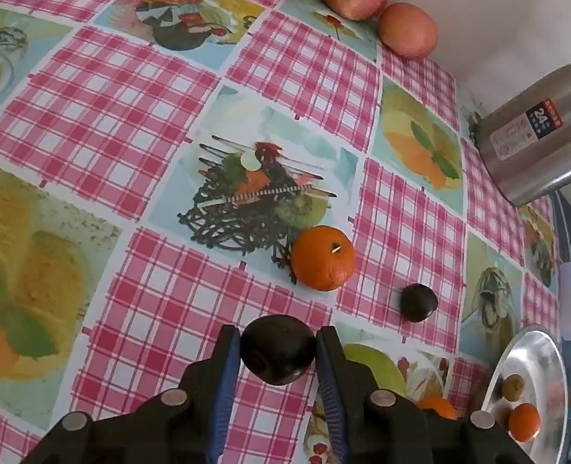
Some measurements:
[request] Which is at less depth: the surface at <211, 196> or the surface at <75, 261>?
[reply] surface at <75, 261>
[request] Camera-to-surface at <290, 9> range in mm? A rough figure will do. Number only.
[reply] 289
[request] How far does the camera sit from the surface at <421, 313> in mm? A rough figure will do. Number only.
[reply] 207
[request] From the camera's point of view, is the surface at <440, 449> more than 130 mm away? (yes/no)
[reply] No
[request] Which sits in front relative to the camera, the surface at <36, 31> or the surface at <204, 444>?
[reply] surface at <204, 444>
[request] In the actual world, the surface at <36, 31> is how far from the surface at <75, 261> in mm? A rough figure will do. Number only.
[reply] 192
